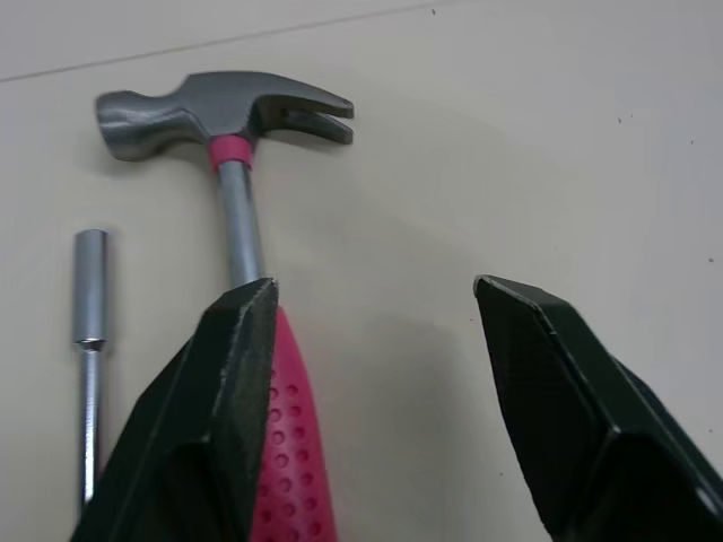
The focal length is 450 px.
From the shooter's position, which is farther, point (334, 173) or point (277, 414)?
point (334, 173)

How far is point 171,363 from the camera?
68mm

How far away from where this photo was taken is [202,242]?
13.8 cm

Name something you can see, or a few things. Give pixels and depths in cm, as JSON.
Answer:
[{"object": "hammer", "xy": [226, 114], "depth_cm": 14.4}, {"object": "nut driver", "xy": [88, 329], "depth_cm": 12.2}]

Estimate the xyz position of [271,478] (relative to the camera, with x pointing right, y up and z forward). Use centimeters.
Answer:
(-2.0, -4.6, 9.7)

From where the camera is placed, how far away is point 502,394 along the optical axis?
0.083 meters

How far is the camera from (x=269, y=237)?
139mm

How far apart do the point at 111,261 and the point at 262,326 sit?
0.078 m

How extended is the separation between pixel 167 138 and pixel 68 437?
9.6 cm

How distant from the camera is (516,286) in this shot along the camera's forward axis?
0.086m

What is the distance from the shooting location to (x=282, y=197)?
14.6 cm

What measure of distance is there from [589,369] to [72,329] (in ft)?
0.433

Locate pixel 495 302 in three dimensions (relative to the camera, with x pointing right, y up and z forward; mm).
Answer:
(27, -6, 89)

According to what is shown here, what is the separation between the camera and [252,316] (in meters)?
0.077

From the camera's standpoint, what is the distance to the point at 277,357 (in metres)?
0.107

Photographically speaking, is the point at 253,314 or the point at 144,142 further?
the point at 144,142

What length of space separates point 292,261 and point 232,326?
66 millimetres

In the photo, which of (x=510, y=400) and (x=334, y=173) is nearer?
(x=510, y=400)
